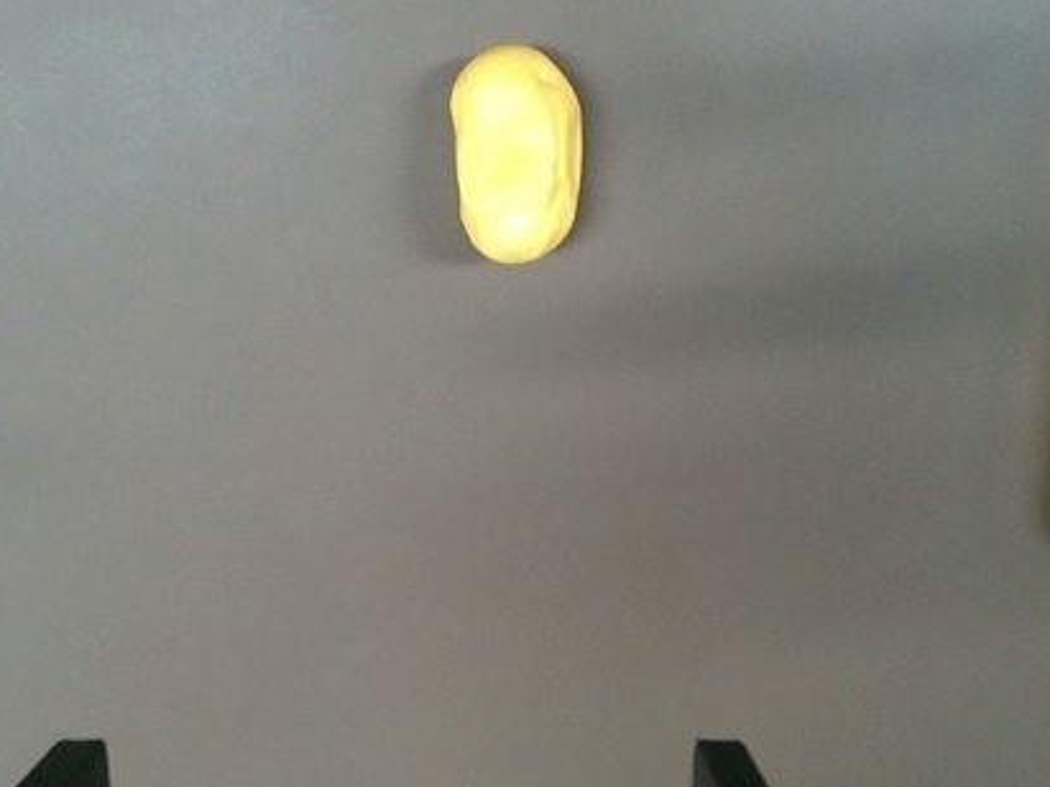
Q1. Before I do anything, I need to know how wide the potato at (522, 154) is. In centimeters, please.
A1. approximately 5.5 centimeters

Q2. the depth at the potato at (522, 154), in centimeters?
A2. approximately 41.5 centimeters

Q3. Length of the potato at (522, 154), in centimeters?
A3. approximately 8.9 centimeters

